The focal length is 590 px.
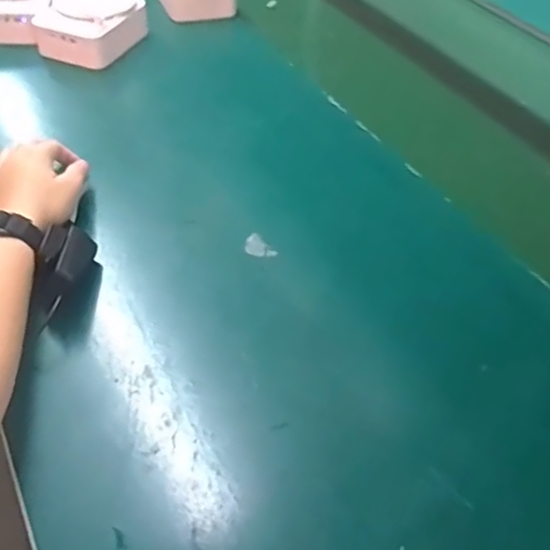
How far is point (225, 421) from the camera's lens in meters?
0.478

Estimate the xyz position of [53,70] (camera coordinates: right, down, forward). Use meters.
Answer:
(-0.287, -0.264, 0.757)

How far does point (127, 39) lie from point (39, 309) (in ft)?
1.501

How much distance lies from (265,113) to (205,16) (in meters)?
0.249

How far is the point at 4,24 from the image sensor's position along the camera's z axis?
73.4cm

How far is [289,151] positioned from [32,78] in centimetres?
38.1

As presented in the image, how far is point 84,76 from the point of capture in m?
0.760

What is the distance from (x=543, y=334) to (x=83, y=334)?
0.371 meters

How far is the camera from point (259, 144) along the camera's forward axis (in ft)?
2.091

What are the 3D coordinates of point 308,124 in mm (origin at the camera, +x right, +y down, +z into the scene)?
(37, -170, 667)

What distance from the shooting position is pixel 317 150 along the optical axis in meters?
0.639

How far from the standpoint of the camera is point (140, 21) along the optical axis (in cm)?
76.8

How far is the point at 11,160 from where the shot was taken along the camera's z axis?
52.5cm

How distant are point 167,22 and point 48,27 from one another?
180 millimetres

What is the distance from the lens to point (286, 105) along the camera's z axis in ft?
2.284

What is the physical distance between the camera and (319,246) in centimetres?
54.6

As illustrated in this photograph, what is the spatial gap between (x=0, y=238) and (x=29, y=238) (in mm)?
20

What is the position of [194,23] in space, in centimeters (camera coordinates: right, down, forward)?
(-11.5, -35.6, 83.7)
